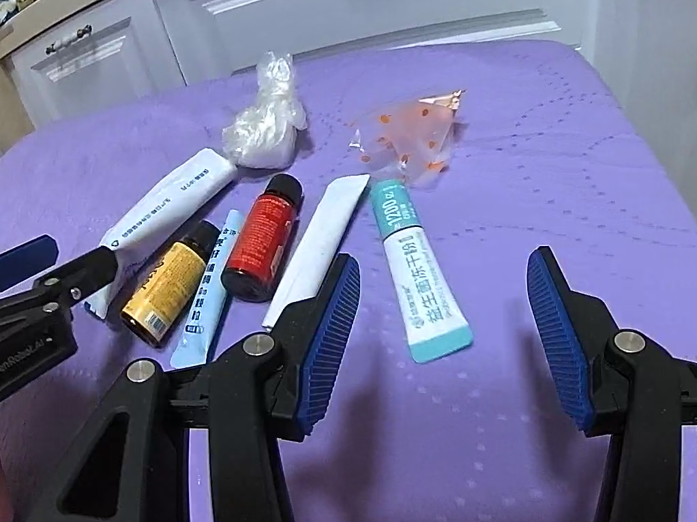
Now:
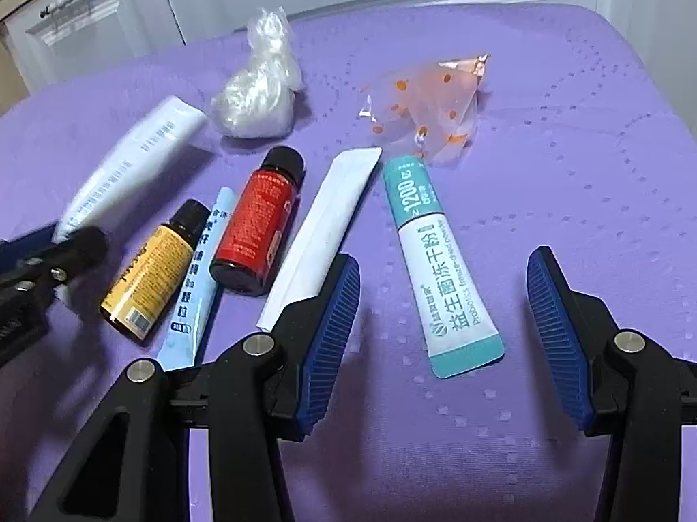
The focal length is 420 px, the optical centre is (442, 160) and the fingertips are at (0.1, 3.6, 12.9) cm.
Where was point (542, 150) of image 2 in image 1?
[511, 172]
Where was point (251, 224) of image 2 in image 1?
[257, 239]
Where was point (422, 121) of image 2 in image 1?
[404, 150]
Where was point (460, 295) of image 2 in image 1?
[434, 292]
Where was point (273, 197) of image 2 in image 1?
[276, 217]
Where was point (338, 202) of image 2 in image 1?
[332, 220]
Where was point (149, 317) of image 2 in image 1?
[166, 321]
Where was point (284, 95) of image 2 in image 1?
[288, 132]
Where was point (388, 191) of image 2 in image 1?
[374, 210]
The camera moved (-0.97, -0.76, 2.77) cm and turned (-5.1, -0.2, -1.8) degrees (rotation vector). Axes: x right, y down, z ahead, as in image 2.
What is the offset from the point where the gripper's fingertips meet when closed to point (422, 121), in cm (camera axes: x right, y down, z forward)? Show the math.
Match in image 1: (404, 150)
Lens distortion: small
With the camera's turn undone = (404, 150) rotated by (5.1, 0.2, 1.8) degrees = (406, 111)
Shift in x = 406 - 422 = -16 px
Pixels from centre = 406 - 442 = -36 px
Depth = (focal length * move right - pixels from centre * move ahead) / shift = (420 * (-0.97) - (-36) * 2.77) / (-16) = (-407.4 - (-99.72)) / (-16) = -307.68 / (-16) = 19.2 cm
Right of the camera = (x - centre x) * depth / focal length = (422 - 442) * 19.2 / 420 = -0.9 cm
Down from the camera = (y - centre y) * depth / focal length = (121 - 160) * 19.2 / 420 = -1.8 cm
From the fingertips = (right, down, depth) - fingertips = (-0.9, -1.8, 19.2) - (0.1, 3.6, 12.9) = (-1.0, -5.4, 6.3) cm
Between the fingers? no
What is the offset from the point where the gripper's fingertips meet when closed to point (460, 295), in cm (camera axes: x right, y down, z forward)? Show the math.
Match in image 1: (434, 292)
Lens distortion: small
With the camera's turn undone = (434, 292) rotated by (5.1, 0.2, 1.8) degrees = (432, 252)
Shift in y = 252 - 295 = -43 px
Pixels from centre = 252 - 160 = 92 px
Depth = (focal length * move down - pixels from centre * move ahead) / shift = (420 * (-0.76) - 92 * 2.77) / (-43) = (-319.2 - 254.84) / (-43) = -574.04 / (-43) = 13.3 cm
Right of the camera = (x - centre x) * depth / focal length = (460 - 442) * 13.3 / 420 = 0.6 cm
Down from the camera = (y - centre y) * depth / focal length = (295 - 160) * 13.3 / 420 = 4.3 cm
From the fingertips = (right, down, depth) - fingertips = (0.6, 4.3, 13.3) - (0.1, 3.6, 12.9) = (0.5, 0.7, 0.4) cm
Between the fingers? yes
